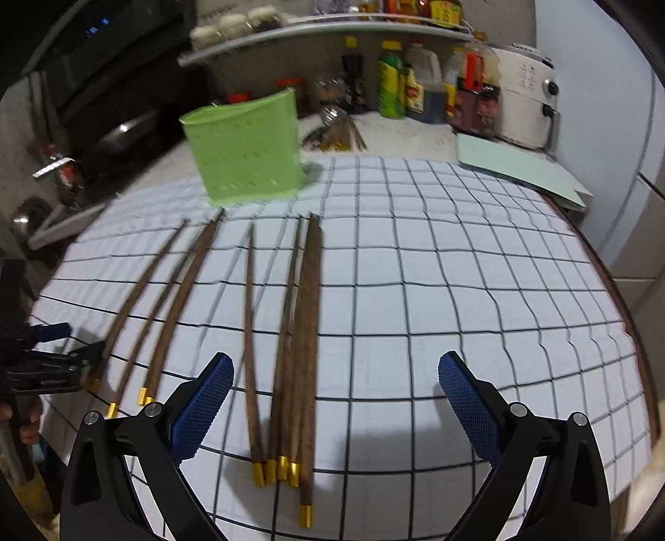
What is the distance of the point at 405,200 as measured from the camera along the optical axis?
0.289 metres

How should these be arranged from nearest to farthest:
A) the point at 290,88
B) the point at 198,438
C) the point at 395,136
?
1. the point at 198,438
2. the point at 395,136
3. the point at 290,88

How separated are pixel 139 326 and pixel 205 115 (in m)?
0.285

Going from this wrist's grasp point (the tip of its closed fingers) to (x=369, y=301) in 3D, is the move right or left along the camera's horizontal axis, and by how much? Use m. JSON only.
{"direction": "right", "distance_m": 0.025}

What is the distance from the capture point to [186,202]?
13.35 inches

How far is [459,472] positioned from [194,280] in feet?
0.881

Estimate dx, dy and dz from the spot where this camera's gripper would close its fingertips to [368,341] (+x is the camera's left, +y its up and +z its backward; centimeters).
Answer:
(-2.1, -0.4, -4.5)

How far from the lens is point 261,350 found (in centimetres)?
17.5

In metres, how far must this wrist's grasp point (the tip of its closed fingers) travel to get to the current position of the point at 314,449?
0.064

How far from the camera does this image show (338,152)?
41.3 centimetres

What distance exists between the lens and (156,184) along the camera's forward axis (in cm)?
43.5

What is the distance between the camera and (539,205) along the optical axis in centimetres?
29.0

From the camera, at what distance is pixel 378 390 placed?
15.2 cm

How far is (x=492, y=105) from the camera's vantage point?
0.392 metres

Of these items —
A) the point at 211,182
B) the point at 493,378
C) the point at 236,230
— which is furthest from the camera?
the point at 211,182

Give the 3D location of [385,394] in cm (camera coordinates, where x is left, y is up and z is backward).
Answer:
(-3.2, -7.0, -15.0)

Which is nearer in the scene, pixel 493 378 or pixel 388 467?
pixel 388 467

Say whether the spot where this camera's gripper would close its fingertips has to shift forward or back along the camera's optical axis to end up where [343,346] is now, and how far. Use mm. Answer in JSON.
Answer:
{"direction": "forward", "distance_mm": 45}

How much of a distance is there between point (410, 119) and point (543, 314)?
644 millimetres

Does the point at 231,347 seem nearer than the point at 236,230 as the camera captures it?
Yes

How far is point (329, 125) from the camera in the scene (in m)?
0.515

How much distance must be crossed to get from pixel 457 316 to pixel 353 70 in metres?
0.708

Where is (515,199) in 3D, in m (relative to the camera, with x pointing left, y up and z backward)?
(-0.270, 0.127, -0.298)

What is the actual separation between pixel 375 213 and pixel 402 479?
249 millimetres

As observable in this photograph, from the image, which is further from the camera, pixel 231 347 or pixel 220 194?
pixel 220 194

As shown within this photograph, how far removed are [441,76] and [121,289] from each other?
809 mm

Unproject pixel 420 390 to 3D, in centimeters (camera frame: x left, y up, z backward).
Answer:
(-5.4, -6.8, -14.8)
